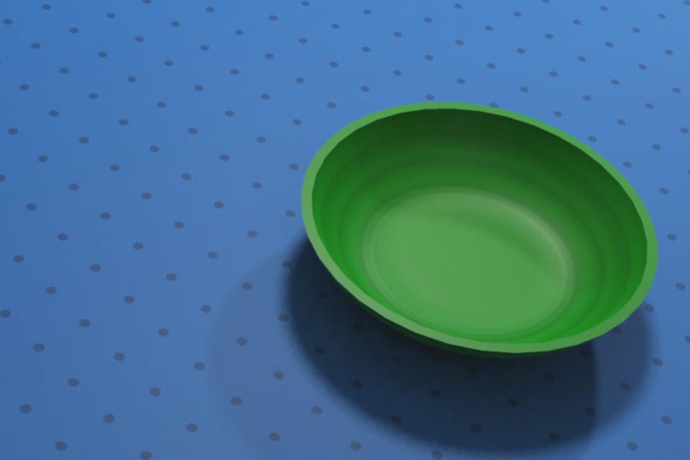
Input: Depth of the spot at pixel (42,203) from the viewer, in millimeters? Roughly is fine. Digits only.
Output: 476
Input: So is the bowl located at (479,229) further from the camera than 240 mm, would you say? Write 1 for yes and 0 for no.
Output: 1
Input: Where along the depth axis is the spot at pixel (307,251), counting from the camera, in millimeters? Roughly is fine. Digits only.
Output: 477
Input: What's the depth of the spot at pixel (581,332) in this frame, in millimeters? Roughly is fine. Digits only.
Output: 449
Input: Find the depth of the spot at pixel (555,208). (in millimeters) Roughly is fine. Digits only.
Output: 495
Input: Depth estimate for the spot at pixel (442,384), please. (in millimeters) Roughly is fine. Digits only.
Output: 448
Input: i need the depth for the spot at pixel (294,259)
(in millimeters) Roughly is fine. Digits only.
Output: 474
